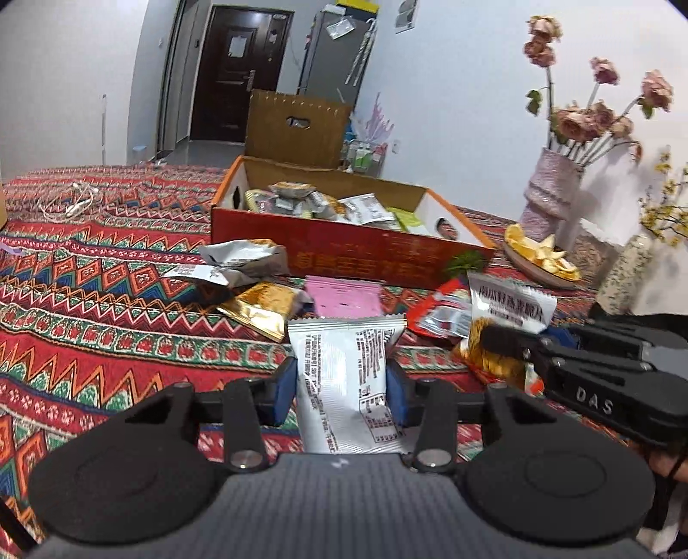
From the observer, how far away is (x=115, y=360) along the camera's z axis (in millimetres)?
188

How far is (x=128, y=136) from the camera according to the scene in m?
1.990

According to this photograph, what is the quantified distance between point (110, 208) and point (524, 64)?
125.0 centimetres

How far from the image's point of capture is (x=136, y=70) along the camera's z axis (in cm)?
174.0

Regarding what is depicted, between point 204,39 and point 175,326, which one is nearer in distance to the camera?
point 175,326

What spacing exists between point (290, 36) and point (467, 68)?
3.558 m

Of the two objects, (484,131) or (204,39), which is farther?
(204,39)

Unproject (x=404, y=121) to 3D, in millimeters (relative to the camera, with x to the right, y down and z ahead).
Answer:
(376, -988, 1716)

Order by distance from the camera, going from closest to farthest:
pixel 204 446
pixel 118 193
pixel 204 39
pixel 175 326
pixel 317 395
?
pixel 317 395
pixel 204 446
pixel 175 326
pixel 118 193
pixel 204 39

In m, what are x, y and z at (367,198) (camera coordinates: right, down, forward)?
(0.039, -0.138, 0.488)

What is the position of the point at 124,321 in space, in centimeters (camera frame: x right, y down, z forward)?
(-18.0, 2.9, 22.2)

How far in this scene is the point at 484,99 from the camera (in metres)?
1.030

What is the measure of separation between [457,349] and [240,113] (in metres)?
4.643

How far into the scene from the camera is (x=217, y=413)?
0.092 m

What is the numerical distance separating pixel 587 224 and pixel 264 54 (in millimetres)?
4505

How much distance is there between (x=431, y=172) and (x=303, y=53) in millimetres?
3546

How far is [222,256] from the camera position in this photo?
0.264 metres

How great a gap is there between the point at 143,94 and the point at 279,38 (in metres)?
2.325

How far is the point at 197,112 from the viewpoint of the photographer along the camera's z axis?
3.711 meters

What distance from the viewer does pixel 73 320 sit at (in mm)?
200

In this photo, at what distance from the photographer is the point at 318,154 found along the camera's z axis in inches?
45.41

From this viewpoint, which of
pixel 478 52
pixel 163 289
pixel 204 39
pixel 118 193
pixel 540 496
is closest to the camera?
pixel 540 496

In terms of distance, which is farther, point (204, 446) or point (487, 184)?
point (487, 184)
